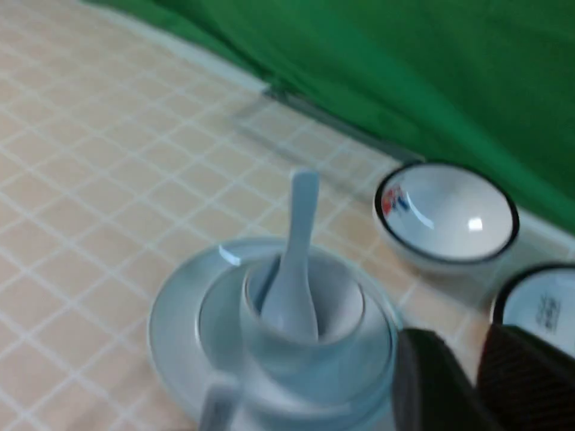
Distance of the spot at (380,256) from camera < 1 m? -> yes
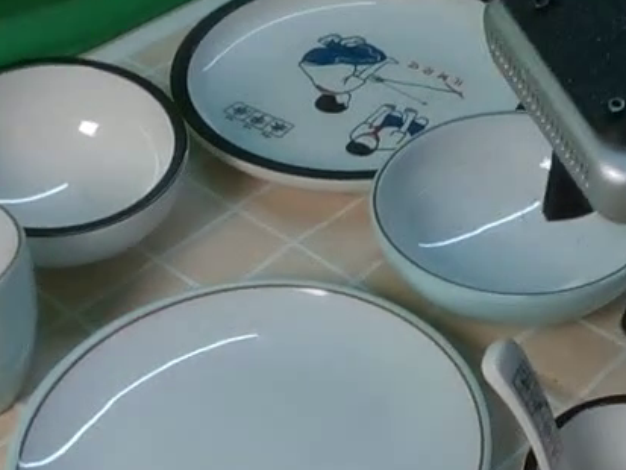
Distance of the spot at (65,367) from camera < 0.7 m? -> yes
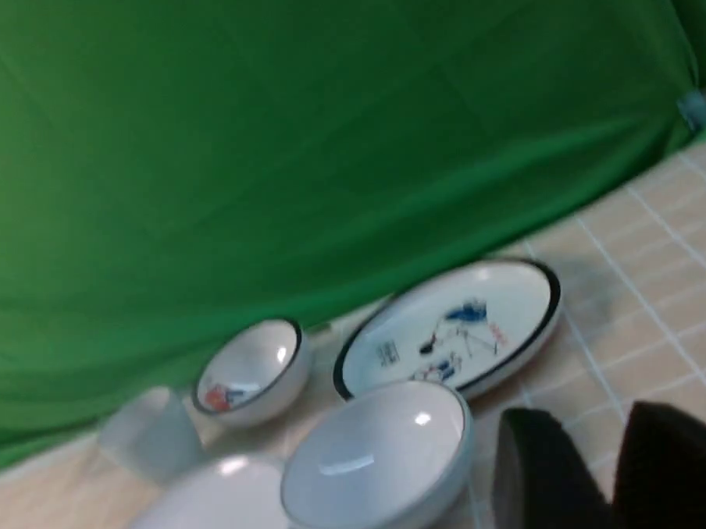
Distance of the spot at (376,340) from camera < 1 m? -> yes
